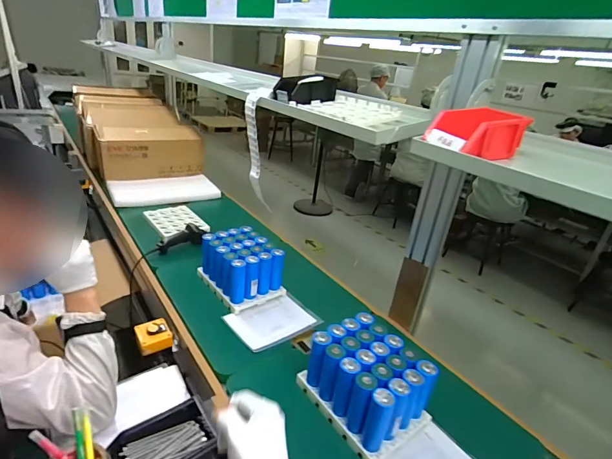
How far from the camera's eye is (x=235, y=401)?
1.467 feet

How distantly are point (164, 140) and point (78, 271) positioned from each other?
4.044ft

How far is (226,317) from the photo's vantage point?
1002mm

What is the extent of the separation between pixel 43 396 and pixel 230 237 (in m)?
0.60

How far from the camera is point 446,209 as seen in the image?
90.3 cm

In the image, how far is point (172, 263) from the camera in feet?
4.08

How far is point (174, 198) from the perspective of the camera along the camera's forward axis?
1.69 metres

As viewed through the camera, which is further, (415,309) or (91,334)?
(415,309)

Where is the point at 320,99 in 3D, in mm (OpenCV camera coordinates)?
(42, -373, 1034)

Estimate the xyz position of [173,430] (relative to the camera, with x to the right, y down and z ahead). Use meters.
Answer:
(-0.254, 0.387, 0.693)

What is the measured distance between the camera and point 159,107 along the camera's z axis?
222.0 cm

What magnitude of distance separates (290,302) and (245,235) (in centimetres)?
25.1

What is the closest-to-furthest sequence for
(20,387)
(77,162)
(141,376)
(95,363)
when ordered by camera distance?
1. (20,387)
2. (95,363)
3. (141,376)
4. (77,162)

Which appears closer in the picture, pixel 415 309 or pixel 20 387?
pixel 20 387

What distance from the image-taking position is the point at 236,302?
3.357 feet

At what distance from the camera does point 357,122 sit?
860 millimetres

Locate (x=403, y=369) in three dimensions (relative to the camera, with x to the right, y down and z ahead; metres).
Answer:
(0.190, 0.274, 0.707)

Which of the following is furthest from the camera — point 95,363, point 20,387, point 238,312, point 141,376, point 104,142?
point 104,142

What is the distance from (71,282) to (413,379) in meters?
0.68

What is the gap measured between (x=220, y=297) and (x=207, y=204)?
800mm

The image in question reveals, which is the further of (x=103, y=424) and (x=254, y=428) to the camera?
(x=103, y=424)

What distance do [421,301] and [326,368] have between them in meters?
0.40

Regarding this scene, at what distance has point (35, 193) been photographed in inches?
25.85
